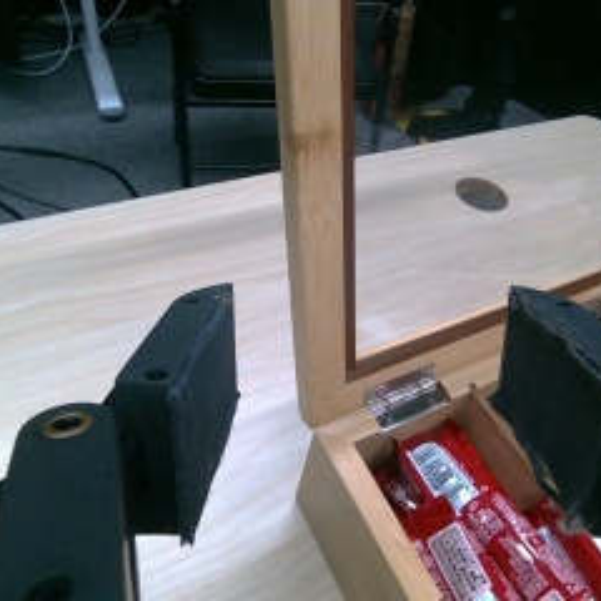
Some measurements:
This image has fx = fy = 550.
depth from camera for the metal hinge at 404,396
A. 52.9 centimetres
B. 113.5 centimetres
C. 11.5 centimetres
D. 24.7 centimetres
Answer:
D.
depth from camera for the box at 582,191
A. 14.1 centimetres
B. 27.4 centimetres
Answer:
B.
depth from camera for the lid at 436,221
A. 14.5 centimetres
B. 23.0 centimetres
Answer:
B.
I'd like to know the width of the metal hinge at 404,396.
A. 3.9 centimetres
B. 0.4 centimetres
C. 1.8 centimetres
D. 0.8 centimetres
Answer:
C.
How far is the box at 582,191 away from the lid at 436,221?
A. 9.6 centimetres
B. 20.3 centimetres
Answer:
A.
